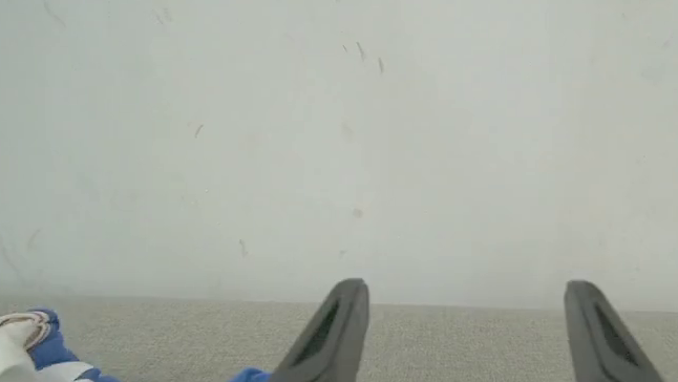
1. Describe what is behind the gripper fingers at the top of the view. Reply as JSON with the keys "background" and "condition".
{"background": "plain pale wall", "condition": "scuffed and marked"}
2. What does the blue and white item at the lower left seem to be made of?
Fabric
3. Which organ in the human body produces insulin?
The pancreas
4. In this picture, how far from the camera is the white wall at column 471, row 64?
496 mm
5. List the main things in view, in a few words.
Gripper fingers, blue and white cloth, wall, grey-beige surface
6. What's nearer the camera in this picture, the point at column 640, row 108 or the point at column 109, row 34?
The point at column 640, row 108
